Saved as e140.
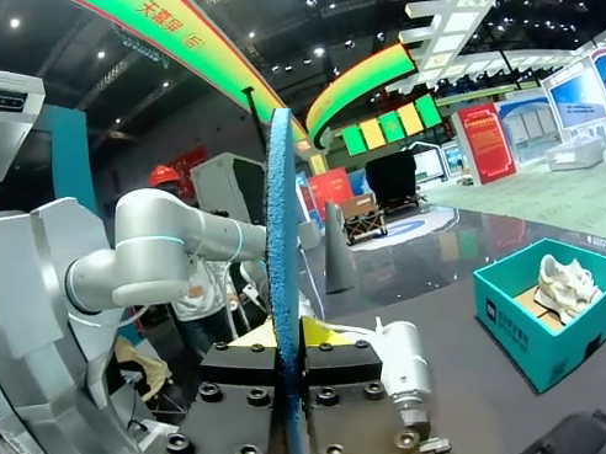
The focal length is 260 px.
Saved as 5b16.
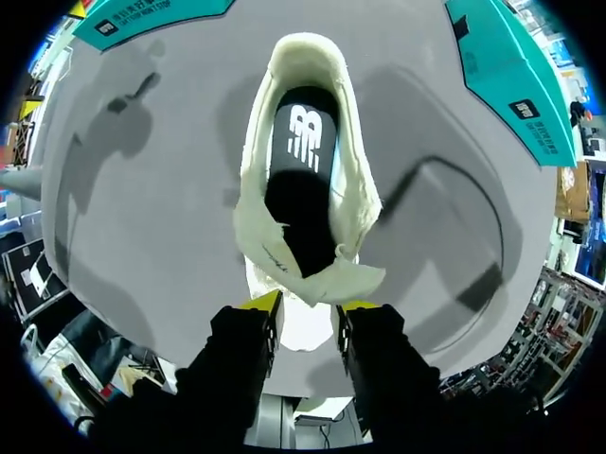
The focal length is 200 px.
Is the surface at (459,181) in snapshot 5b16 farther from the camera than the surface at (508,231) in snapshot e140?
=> no
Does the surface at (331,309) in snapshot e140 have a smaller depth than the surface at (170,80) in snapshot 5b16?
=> no
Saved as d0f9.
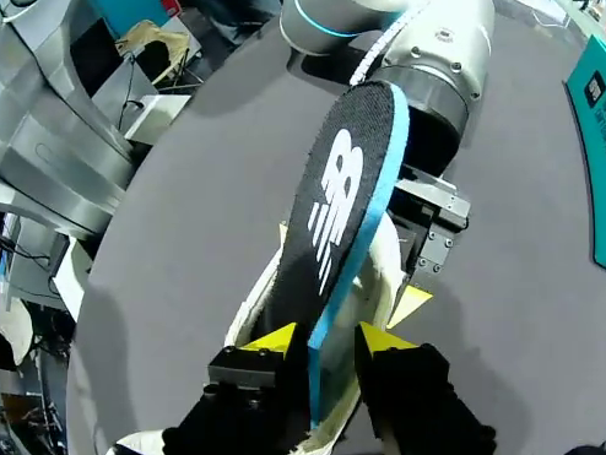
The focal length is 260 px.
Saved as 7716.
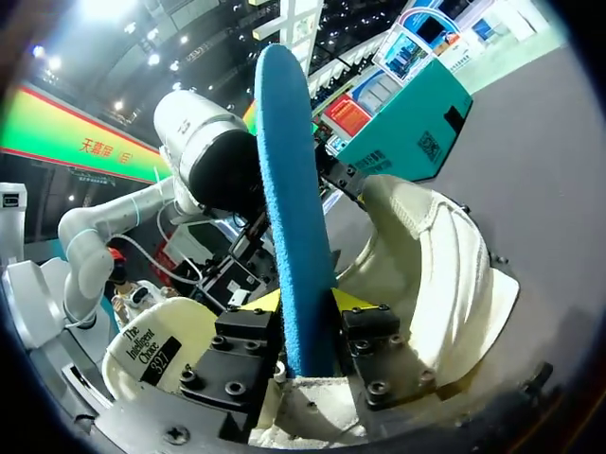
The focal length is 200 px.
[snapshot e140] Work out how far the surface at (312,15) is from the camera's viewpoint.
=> 16 ft
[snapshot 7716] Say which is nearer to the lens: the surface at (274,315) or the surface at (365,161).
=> the surface at (274,315)
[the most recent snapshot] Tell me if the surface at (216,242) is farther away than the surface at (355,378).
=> yes
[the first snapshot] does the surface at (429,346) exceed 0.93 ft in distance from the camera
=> yes
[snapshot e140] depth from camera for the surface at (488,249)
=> 9 ft
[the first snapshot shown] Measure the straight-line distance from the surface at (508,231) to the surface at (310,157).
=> 21 ft
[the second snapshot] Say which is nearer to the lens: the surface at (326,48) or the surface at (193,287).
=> the surface at (326,48)
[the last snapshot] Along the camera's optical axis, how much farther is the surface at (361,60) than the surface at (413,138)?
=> 20 ft
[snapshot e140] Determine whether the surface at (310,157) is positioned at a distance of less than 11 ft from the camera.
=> no
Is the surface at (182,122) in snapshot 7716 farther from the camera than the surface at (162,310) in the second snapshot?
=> no
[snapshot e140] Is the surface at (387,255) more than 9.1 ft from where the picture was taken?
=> yes
